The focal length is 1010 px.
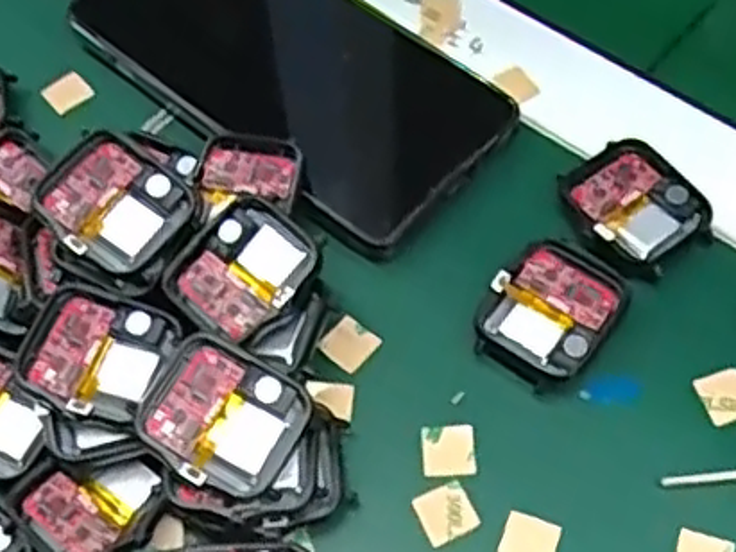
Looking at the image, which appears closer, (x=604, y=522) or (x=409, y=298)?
(x=604, y=522)

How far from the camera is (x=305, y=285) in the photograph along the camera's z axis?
0.303m

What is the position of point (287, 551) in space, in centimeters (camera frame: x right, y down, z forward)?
(-2.3, 7.8, 28.5)

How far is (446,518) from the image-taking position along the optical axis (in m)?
0.292

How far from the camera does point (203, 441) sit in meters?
0.281

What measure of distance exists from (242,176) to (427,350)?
0.277 feet

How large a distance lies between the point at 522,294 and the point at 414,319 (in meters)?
0.035

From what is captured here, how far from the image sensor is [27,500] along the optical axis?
0.292m

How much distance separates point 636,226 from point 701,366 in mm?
50

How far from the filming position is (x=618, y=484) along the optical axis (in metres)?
0.293

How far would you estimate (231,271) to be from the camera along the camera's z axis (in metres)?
0.309

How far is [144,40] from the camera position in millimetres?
384

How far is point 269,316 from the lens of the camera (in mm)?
299

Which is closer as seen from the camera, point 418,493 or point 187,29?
point 418,493

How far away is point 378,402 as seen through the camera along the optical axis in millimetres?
312

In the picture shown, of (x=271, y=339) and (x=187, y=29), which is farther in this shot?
(x=187, y=29)

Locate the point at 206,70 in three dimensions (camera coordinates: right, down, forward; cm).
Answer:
(-6.4, -8.1, 40.0)

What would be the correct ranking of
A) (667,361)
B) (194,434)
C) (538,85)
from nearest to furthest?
(194,434)
(667,361)
(538,85)

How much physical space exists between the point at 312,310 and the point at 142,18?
0.150 metres

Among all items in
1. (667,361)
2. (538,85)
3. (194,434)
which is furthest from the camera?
(538,85)

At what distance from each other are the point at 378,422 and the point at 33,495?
0.340 feet

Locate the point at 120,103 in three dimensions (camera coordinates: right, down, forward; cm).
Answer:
(-9.2, -6.4, 37.4)
